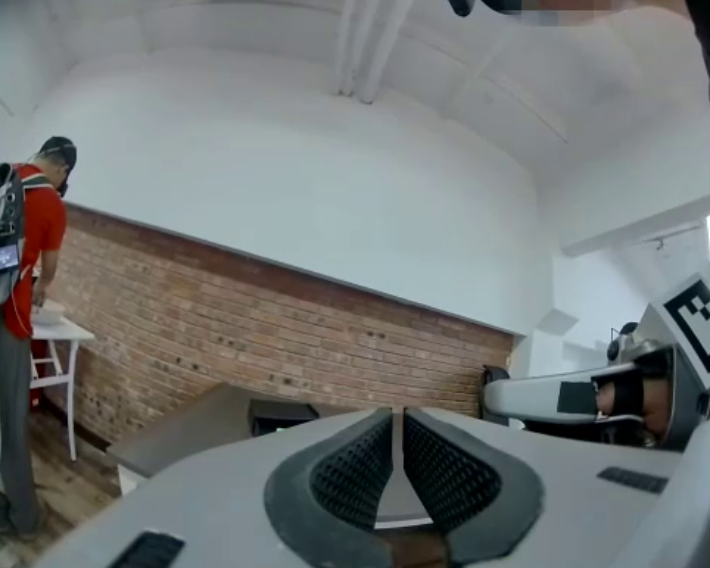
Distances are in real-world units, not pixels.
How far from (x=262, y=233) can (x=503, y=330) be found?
64.39 inches

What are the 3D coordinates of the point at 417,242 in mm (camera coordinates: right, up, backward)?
(370, 257, -1289)

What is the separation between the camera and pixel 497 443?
5.6cm

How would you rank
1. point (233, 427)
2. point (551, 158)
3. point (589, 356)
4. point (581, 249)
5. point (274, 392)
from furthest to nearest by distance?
point (551, 158) → point (589, 356) → point (581, 249) → point (274, 392) → point (233, 427)

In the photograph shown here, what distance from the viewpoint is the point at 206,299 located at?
1.135 m

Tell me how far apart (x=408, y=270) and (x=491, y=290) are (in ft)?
2.076

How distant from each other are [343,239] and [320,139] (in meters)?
0.715

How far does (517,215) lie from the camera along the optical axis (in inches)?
61.38

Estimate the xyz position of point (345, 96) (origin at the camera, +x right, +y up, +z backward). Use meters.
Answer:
(-0.124, 1.425, -1.445)

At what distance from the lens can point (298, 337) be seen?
1.185 metres

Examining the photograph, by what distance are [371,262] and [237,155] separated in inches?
40.34

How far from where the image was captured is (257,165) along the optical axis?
1.201 metres

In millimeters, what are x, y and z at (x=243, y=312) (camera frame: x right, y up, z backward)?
(-599, -146, -1160)

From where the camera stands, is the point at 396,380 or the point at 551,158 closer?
the point at 396,380

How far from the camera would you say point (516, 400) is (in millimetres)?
107

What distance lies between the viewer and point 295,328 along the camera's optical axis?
1.191 meters

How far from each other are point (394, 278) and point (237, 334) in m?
0.892

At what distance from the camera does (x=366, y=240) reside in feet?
4.023

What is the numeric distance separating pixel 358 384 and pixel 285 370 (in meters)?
0.410

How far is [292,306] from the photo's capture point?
1214mm

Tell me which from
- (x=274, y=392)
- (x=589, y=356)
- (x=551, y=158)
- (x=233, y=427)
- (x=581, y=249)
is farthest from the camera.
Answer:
(x=551, y=158)

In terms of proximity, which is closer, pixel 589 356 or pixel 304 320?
pixel 304 320

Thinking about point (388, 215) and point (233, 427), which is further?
point (388, 215)
